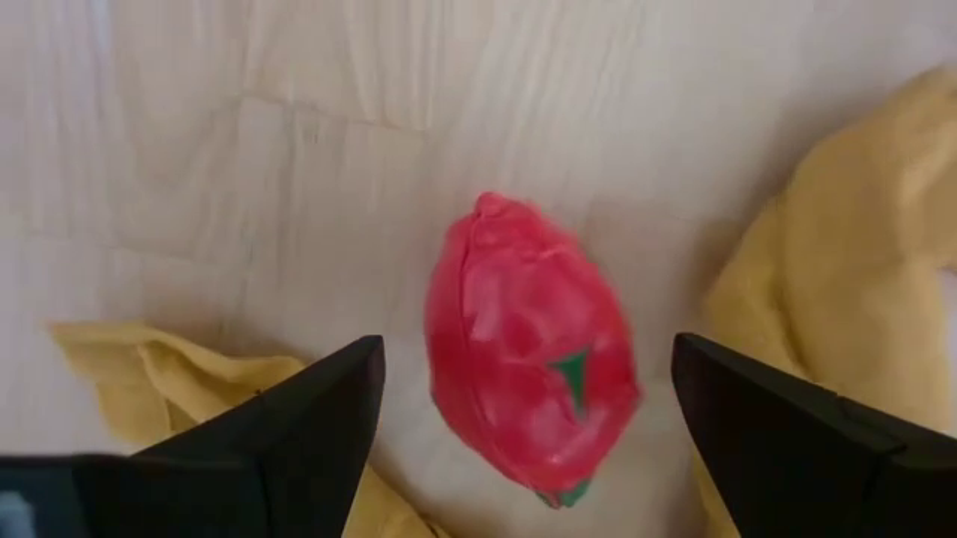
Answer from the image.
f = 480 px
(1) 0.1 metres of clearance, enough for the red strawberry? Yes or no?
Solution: yes
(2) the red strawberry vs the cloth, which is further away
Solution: the cloth
